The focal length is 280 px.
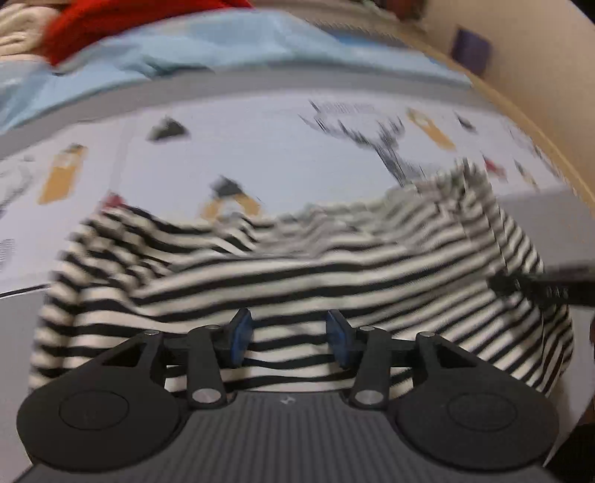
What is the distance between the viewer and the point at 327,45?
0.540m

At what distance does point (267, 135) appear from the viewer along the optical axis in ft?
1.127

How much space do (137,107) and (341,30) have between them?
0.945 m

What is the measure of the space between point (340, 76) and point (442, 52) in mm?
962

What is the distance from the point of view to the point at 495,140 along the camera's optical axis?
0.479 metres

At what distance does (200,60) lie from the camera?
463mm

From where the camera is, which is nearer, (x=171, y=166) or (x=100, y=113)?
(x=171, y=166)

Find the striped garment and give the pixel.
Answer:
[297,268]

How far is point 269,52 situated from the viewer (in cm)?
49.3

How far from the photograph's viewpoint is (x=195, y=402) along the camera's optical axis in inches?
2.22

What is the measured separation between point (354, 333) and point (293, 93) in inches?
17.55

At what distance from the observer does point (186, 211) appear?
0.835 ft

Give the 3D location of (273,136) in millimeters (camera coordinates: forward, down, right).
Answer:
(342, -148, -22)

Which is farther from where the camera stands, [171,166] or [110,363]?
[171,166]

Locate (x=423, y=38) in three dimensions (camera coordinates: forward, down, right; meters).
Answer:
(0.985, -1.096, 0.697)

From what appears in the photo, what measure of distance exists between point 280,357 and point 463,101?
2.754 feet

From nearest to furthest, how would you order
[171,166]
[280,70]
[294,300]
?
[294,300] → [171,166] → [280,70]

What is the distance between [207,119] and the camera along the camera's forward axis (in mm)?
355
